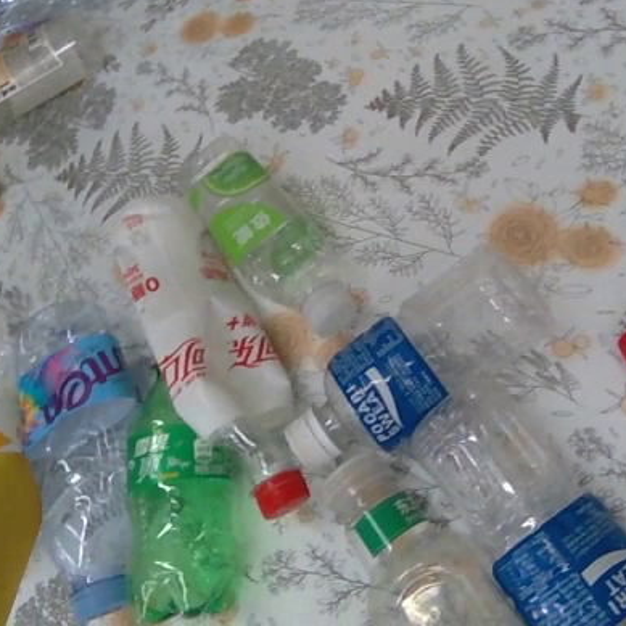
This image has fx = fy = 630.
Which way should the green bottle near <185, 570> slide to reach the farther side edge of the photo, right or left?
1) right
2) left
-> 1)
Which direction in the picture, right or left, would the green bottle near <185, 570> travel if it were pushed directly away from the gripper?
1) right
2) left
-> 2)
